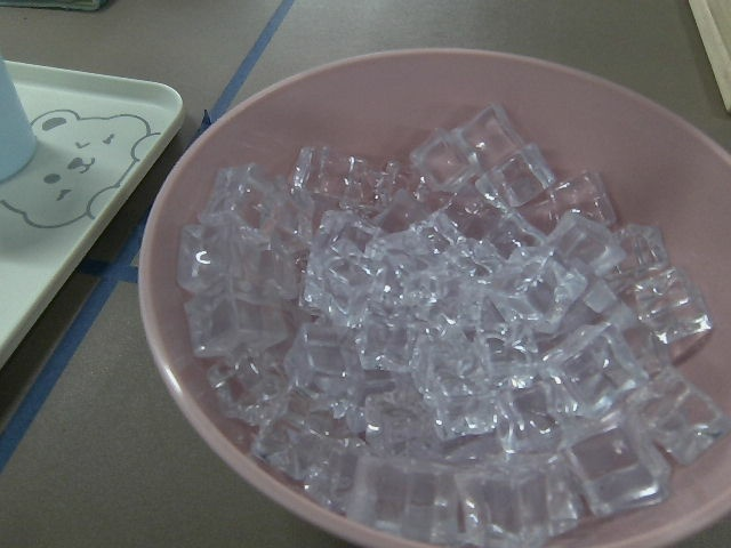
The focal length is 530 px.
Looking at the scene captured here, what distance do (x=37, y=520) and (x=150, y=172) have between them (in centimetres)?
19.8

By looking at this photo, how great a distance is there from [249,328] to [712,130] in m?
0.344

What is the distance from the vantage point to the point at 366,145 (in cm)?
23.8

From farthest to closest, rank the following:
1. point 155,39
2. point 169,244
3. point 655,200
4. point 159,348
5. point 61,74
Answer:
1. point 155,39
2. point 61,74
3. point 655,200
4. point 169,244
5. point 159,348

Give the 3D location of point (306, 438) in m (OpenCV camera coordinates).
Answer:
(-0.017, 0.047, 0.154)

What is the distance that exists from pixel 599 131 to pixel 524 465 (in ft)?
0.462

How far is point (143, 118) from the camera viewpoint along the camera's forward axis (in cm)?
35.4

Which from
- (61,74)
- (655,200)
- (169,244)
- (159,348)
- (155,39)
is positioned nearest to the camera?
(159,348)

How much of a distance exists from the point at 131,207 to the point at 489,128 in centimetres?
20.4

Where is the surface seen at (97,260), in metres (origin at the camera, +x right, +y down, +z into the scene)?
(-0.142, -0.009, 0.281)

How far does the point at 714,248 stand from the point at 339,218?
140mm

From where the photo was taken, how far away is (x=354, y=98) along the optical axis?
0.746ft

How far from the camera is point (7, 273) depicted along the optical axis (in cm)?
27.4

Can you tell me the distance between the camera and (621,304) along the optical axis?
197 mm

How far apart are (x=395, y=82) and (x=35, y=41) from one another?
0.350m

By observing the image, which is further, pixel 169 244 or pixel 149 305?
pixel 169 244

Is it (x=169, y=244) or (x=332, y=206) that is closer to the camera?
(x=169, y=244)

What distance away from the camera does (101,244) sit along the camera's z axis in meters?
0.288

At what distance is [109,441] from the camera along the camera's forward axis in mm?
222

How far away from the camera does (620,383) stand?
17.4 cm

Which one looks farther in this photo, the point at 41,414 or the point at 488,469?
the point at 41,414

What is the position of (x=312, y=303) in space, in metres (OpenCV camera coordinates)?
(-0.020, 0.009, 0.194)

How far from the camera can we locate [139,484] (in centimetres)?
21.1
